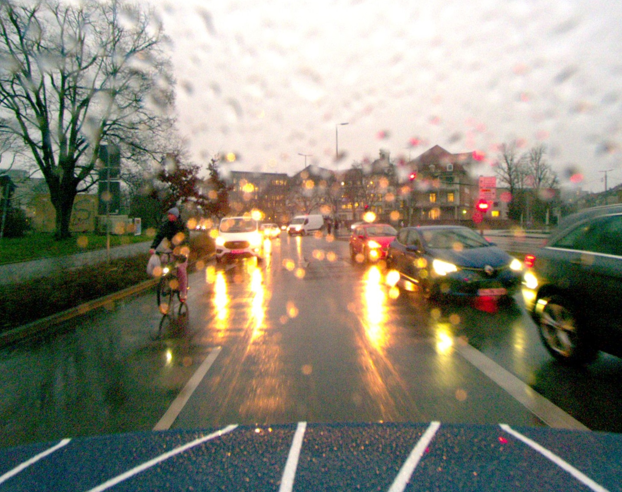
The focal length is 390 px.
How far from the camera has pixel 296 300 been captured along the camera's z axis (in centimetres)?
896

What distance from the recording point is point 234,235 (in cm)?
1669

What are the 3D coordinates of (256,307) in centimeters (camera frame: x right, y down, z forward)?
(-113, 125, 813)

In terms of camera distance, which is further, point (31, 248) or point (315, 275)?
point (31, 248)

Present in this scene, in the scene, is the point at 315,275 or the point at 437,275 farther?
the point at 315,275

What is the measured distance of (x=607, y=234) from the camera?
3774 millimetres

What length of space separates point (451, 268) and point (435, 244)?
304 cm

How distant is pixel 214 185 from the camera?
27.0 m

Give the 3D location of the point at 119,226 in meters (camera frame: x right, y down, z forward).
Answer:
(-19.52, -1.96, 39.54)

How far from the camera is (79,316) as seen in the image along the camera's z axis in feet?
24.0

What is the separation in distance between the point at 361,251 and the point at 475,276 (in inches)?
358

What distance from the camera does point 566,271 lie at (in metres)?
4.31

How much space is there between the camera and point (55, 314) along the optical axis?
23.7 ft

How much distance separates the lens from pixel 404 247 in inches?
375

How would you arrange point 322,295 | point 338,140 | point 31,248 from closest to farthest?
point 322,295 < point 31,248 < point 338,140

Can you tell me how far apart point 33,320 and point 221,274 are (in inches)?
392

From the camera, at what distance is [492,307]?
272 inches

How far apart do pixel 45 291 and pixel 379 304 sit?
6.78m

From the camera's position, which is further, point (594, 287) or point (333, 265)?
point (333, 265)

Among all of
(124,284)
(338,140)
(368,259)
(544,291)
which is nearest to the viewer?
(544,291)

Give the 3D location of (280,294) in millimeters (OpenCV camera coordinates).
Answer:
(-743, 1147, 9621)

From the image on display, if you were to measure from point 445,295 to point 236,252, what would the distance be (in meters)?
10.6

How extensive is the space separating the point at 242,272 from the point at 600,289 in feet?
45.5
